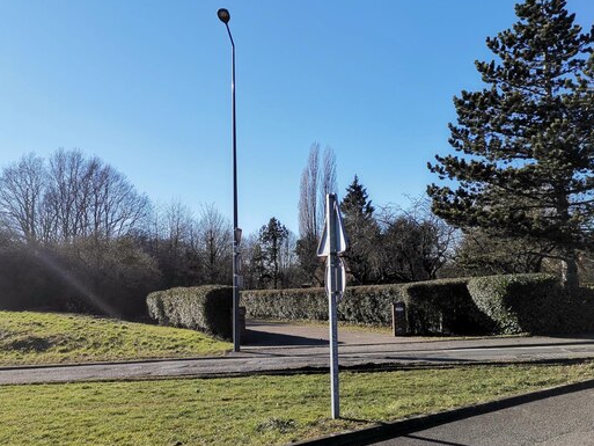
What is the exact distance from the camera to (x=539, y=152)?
22115mm

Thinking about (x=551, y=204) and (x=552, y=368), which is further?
(x=551, y=204)

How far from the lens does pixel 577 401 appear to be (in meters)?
8.24

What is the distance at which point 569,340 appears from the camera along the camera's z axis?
60.6 feet

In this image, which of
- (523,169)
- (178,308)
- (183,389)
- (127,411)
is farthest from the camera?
(178,308)

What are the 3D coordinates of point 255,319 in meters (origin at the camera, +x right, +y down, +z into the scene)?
(-3.08, 7.11, 41.18)

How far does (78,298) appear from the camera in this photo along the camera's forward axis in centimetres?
4176

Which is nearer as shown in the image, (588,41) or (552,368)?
(552,368)

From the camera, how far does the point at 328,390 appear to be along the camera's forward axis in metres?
9.68

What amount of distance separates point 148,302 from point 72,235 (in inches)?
1090

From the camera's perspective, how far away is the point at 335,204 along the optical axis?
7451 mm

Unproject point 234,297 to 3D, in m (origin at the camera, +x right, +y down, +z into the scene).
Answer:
(-2.02, 2.40, 18.05)

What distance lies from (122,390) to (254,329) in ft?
59.2

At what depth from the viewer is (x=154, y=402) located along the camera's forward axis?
9.03 meters

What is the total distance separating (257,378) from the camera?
11674 millimetres

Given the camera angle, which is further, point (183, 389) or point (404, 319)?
point (404, 319)

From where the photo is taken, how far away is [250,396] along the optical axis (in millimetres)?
9284

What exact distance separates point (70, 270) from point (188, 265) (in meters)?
13.9

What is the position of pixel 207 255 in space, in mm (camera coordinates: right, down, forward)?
(-9843, 3592, 61604)

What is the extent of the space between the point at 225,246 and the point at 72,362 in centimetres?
4854

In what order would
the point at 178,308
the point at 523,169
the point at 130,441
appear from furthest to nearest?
the point at 178,308
the point at 523,169
the point at 130,441

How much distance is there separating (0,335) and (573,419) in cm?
1897

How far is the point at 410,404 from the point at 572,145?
17.5m
